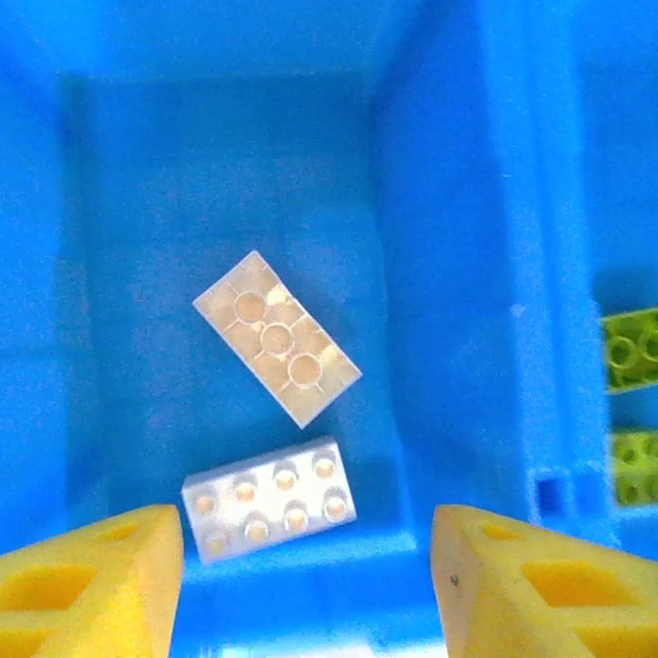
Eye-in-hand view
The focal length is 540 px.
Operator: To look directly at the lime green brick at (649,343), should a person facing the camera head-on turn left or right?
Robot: left
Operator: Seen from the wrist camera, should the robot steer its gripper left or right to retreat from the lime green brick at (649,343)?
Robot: left
